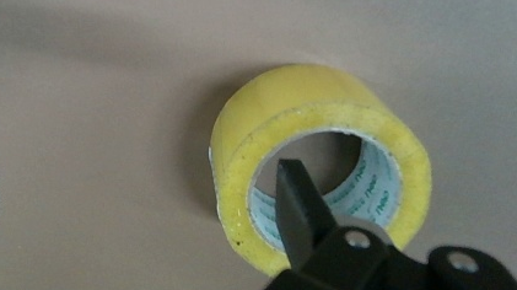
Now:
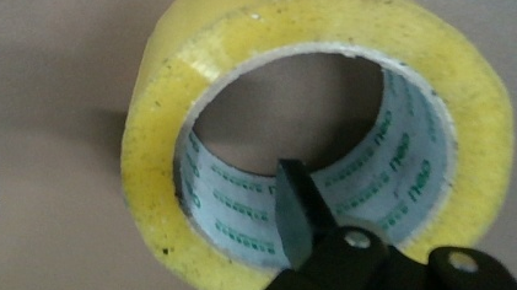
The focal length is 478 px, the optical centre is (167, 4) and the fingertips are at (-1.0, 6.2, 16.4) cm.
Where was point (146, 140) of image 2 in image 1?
[234, 177]
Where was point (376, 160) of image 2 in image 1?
[356, 190]
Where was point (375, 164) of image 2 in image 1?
[356, 193]
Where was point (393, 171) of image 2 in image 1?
[367, 197]
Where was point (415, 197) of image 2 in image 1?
[380, 212]
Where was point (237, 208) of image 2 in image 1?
[273, 219]
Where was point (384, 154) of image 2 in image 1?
[362, 187]
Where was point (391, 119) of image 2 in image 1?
[365, 166]
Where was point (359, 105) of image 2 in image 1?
[347, 158]
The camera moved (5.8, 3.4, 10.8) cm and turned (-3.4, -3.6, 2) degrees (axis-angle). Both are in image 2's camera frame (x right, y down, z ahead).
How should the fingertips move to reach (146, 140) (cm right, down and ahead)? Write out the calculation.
In image 1: (234, 177)
Lens distortion: small
With the camera's turn undone = (234, 177) rotated by (3.4, 3.6, -2) degrees = (269, 144)
Shift in x = 269 − 146 = 123 px
Pixels from centre = 269 − 167 = 102 px
Depth = (focal length × move right − pixels from centre × move ahead) ÷ shift = (478 × 5.8 − 102 × 10.8) ÷ 123 = (2772.4 − 1101.6) ÷ 123 = 1670.8 ÷ 123 = 13.6 cm
Right of the camera = (x − centre x) × depth ÷ focal length = (146 − 167) × 13.6 ÷ 478 = -0.6 cm
Down from the camera = (y − centre y) × depth ÷ focal length = (140 − 4) × 13.6 ÷ 478 = 3.9 cm
Offset = (right, down, depth) − fingertips = (-0.6, 3.9, 13.6) − (-1.0, 6.2, 16.4) = (0.4, -2.3, -2.8) cm
Is that point where the fingertips would close? no
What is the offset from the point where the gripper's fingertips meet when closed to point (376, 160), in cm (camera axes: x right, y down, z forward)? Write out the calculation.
In image 1: (356, 190)
Lens distortion: small, but the parallax is too slight for a reliable depth
Estimated depth ≈ 16.9 cm
Right of the camera = (x − centre x) × depth ÷ focal length = (376 − 167) × 16.9 ÷ 478 = 7.4 cm
Down from the camera = (y − centre y) × depth ÷ focal length = (160 − 4) × 16.9 ÷ 478 = 5.5 cm
Offset = (right, down, depth) − fingertips = (7.4, 5.5, 16.9) − (-1.0, 6.2, 16.4) = (8.4, -0.7, 0.5) cm
Is that point where the fingertips would close? no
